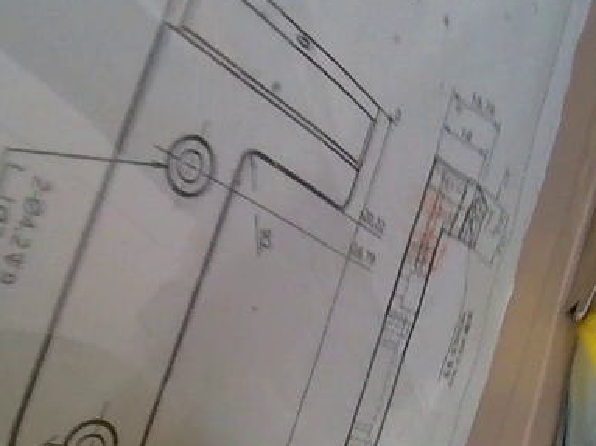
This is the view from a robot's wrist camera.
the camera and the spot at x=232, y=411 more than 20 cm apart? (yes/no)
no
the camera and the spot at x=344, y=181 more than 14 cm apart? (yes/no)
no
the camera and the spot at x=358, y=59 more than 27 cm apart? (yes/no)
no
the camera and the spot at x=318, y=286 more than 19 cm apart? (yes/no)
no
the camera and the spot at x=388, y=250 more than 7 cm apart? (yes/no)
yes
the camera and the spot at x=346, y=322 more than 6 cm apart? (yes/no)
yes
